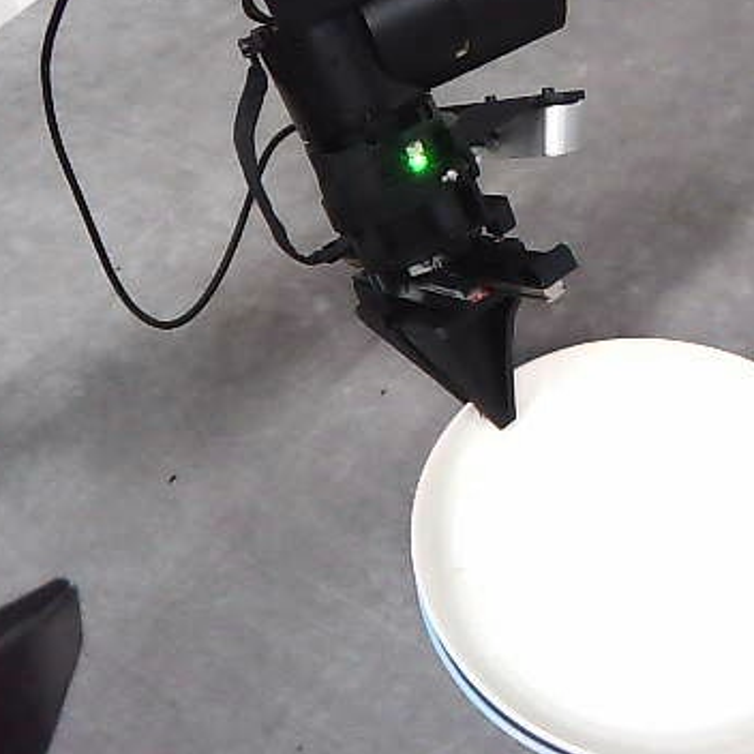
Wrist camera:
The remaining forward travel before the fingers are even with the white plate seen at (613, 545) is 0.280 m.
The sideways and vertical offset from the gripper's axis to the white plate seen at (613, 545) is 0.083 m right and 0.161 m down.
